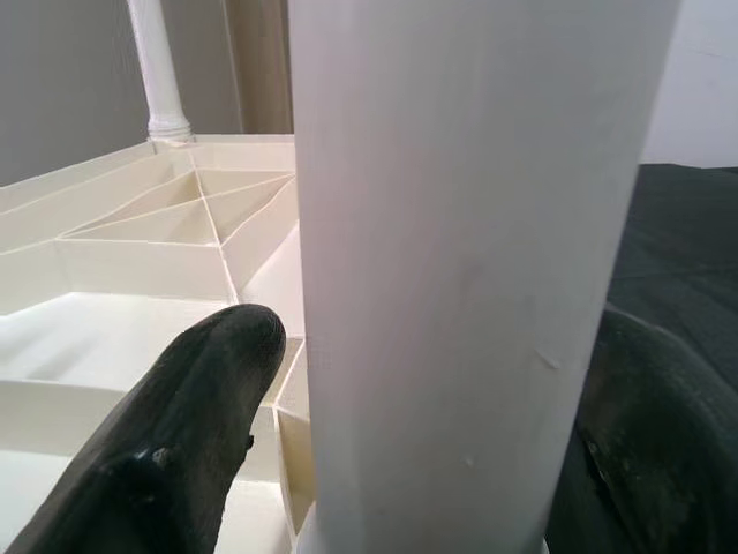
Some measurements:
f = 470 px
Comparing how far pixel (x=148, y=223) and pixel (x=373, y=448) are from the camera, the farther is pixel (x=148, y=223).
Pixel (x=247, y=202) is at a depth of 34 centimetres.
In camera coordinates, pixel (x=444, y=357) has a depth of 6 centimetres.
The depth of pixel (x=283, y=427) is 11 centimetres.
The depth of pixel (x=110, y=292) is 26 centimetres.
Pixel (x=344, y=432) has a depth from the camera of 6 centimetres.
